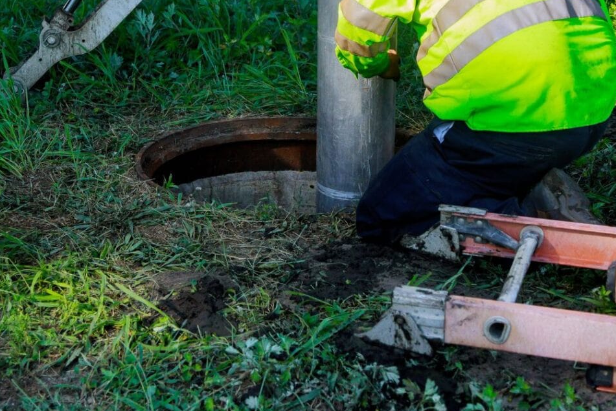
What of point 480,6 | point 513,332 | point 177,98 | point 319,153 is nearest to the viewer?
point 513,332

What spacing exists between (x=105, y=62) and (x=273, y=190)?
1150mm

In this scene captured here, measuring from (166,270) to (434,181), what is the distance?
1045mm

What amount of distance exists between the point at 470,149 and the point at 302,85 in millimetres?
1673

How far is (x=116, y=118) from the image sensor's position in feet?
13.2

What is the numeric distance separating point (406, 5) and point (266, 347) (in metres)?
1.23

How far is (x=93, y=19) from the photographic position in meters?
3.90

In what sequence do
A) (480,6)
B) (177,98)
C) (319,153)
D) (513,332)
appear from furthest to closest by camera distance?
(177,98)
(319,153)
(480,6)
(513,332)

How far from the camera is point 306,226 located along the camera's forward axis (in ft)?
10.7

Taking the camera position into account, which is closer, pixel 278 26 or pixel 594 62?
pixel 594 62

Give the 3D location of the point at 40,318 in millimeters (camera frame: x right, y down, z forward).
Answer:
(-873, 369, 2563)

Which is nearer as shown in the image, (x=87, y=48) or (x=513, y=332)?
(x=513, y=332)

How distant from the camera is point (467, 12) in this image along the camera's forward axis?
2.56 m

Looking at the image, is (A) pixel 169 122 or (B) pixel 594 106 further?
(A) pixel 169 122

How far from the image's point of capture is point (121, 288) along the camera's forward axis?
8.84 ft

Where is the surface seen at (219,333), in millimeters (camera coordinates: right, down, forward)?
(-281, 405, 2485)

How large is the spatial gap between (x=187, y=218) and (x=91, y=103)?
4.09ft

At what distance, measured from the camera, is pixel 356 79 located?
3.16 meters

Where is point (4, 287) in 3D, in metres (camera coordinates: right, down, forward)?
(-1.05, 0.28, 2.71)

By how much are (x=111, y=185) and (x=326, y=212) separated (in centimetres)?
95

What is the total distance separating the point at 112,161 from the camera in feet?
11.9

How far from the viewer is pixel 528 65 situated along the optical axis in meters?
2.55

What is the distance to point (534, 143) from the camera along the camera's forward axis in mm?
2729
